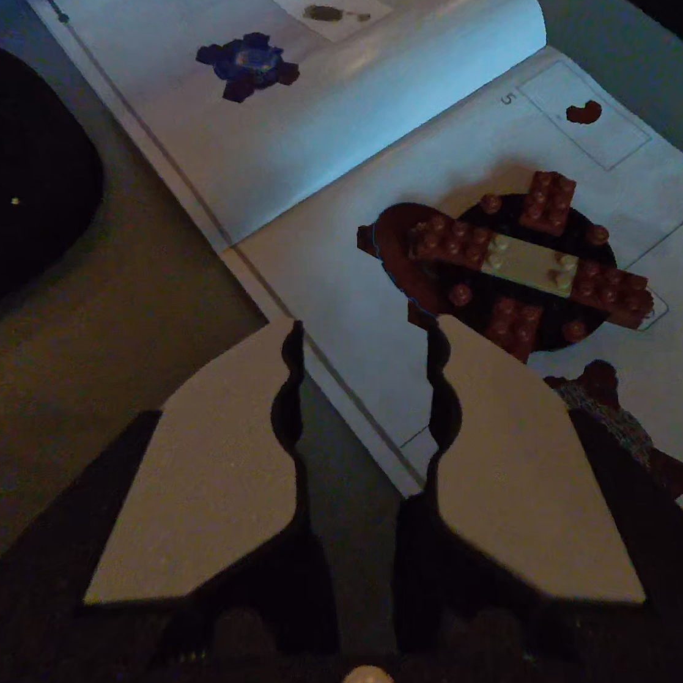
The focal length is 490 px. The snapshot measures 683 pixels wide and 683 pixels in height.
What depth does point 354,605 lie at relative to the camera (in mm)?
145

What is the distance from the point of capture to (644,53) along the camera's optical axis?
217mm

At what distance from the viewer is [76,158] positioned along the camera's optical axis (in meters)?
0.20

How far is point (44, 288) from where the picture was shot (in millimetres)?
195

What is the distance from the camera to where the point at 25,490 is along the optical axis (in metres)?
0.17

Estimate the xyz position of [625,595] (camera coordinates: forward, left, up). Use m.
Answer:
(0.059, -0.037, -0.033)

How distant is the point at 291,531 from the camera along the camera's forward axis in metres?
0.07

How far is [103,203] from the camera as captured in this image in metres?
0.21

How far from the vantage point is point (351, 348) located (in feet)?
0.58

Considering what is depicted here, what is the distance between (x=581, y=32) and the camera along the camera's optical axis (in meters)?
0.23
